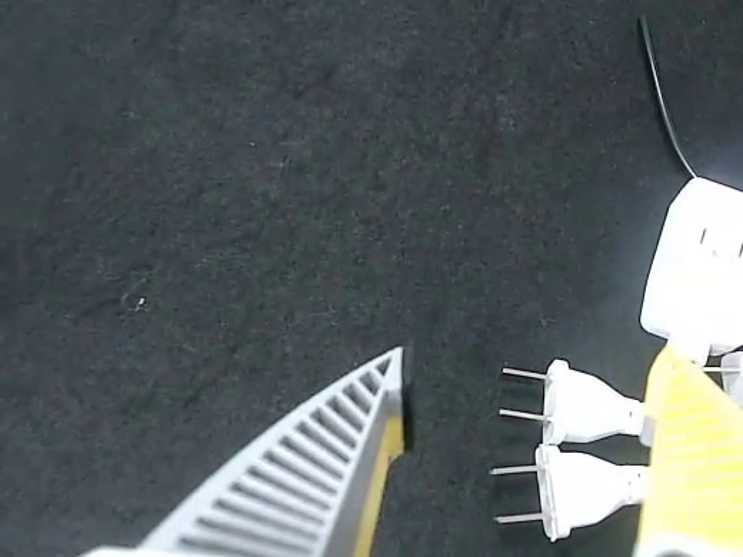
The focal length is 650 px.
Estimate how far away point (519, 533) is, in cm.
18.2
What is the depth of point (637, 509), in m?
0.184
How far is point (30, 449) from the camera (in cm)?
18.5
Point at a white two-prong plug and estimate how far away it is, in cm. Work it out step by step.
Pixel: (582, 489)
Opposite edges: (555, 540), (574, 453)
Span in pixels = √((574 − 555)² + (540 − 453)²) = 89 px
Real span ≈ 2.3 cm
Depth = focal length × real span / span in pixels = 650 × 2.3 / 89 = 16.8 cm
